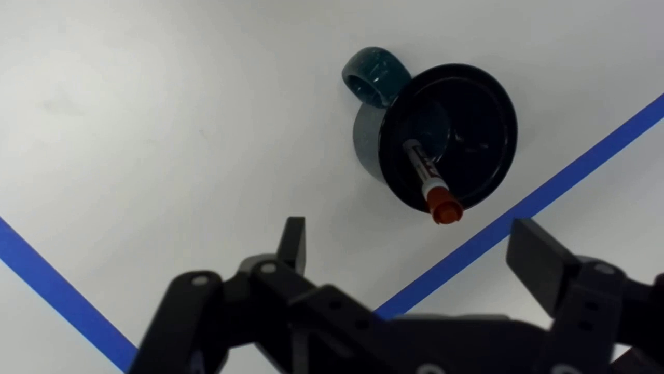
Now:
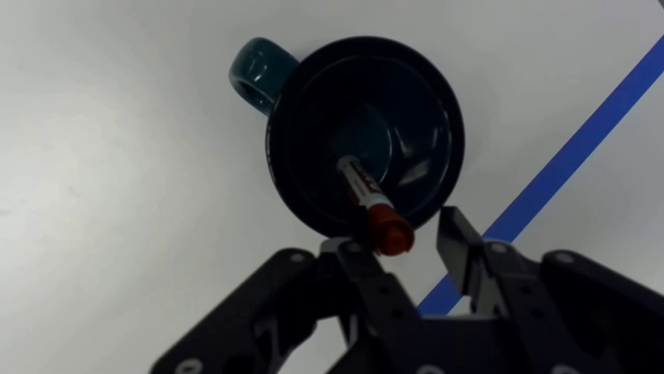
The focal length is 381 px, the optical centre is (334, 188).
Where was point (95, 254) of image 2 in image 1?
[211, 184]
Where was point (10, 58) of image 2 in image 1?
[172, 20]
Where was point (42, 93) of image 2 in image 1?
[191, 52]
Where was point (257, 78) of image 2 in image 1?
[376, 79]
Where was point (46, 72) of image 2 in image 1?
[197, 36]
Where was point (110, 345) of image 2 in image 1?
[211, 252]
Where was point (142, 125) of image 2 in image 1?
[261, 89]
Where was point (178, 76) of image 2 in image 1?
[295, 54]
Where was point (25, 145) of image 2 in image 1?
[173, 91]
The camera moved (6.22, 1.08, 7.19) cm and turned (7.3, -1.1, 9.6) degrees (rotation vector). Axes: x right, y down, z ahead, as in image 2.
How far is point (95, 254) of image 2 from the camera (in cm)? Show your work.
Match in image 1: (211, 184)
Lens distortion: small
With the camera's turn undone = (211, 184) rotated by (-7.3, 1.1, -9.6) degrees = (223, 253)
Parallax in x = 223 - 95 = 128 px
Pixels from centre = 223 - 334 = -111 px
Depth = (focal length * move right - pixels from centre * move ahead) / parallax = (381 * 6.22 - (-111) * 7.19) / 128 = (2369.82 - (-798.09)) / 128 = 3167.91 / 128 = 24.7 cm
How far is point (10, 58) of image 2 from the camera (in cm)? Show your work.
Match in image 1: (172, 20)
Lens distortion: small
With the camera's turn undone = (172, 20) rotated by (-7.3, 1.1, -9.6) degrees = (167, 103)
Parallax in x = 167 - 10 = 157 px
Pixels from centre = 167 - 334 = -167 px
Depth = (focal length * move right - pixels from centre * move ahead) / parallax = (381 * 6.22 - (-167) * 7.19) / 157 = (2369.82 - (-1200.73)) / 157 = 3570.55 / 157 = 22.7 cm
